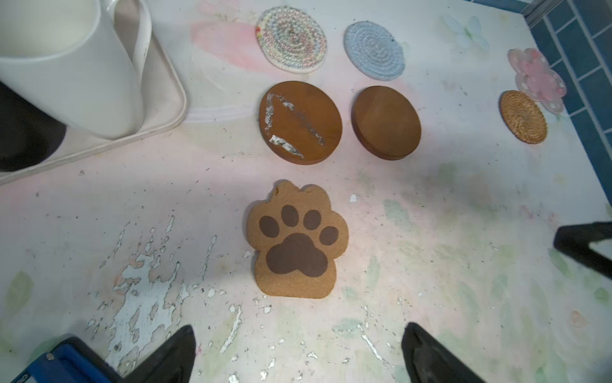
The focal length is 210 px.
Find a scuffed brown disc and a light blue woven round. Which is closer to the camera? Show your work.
Scuffed brown disc: at (300, 123), depth ≈ 27.1 cm
Light blue woven round: at (375, 52), depth ≈ 34.6 cm
Depths: 27.1 < 34.6
Closer to the camera: scuffed brown disc
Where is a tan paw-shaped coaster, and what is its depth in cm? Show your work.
Location: (296, 232)
Opposite edges: (247, 236), (347, 243)
Span in pixels = √((347 - 247)² + (243 - 236)²) = 100 px
True span ≈ 11.4 cm
Depth = focal length × true span / span in pixels = 210 × 11.4 / 100 = 23.9 cm
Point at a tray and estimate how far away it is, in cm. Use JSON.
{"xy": [164, 97], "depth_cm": 24.1}
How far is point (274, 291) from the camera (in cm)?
22.0
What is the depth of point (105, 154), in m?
0.214
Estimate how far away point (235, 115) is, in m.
0.260
